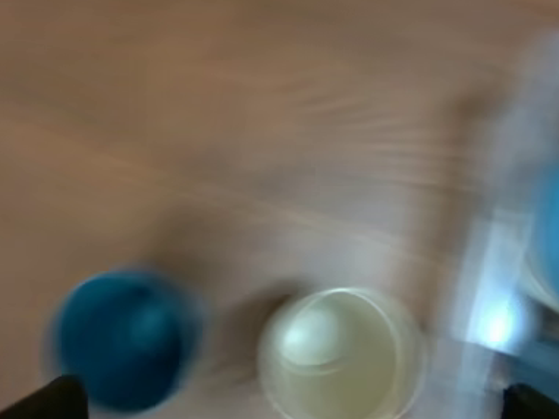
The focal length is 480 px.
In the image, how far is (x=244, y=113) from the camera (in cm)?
48.5

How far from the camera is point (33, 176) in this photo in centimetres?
46.9

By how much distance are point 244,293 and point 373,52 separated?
281 mm

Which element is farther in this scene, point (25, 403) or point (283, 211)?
point (283, 211)

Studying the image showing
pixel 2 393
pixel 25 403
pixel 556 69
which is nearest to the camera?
pixel 25 403

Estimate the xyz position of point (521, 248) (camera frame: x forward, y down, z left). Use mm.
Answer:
(396, 33, -207)

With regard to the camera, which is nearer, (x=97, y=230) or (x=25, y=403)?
(x=25, y=403)

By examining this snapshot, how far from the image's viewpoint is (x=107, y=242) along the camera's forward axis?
462 millimetres

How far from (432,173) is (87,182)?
34.2 cm

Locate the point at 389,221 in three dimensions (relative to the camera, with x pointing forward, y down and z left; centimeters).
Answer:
(47.4, 1.3, -11.0)

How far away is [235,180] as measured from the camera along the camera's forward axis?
475 mm

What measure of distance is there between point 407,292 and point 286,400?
0.706 feet

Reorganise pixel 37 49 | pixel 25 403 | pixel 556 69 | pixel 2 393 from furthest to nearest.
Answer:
1. pixel 37 49
2. pixel 2 393
3. pixel 556 69
4. pixel 25 403

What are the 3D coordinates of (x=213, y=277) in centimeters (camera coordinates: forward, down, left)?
(46.1, 6.6, 6.3)

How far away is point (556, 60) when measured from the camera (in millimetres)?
374

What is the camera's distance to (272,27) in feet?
1.638

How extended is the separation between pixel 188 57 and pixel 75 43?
0.113m

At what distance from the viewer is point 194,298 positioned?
0.457 meters

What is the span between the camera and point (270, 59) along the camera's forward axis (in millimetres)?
494

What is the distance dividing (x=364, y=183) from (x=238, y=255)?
0.145 meters

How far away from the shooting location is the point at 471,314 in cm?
46.1

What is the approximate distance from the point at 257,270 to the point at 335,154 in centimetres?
14.0

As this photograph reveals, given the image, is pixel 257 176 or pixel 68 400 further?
pixel 257 176
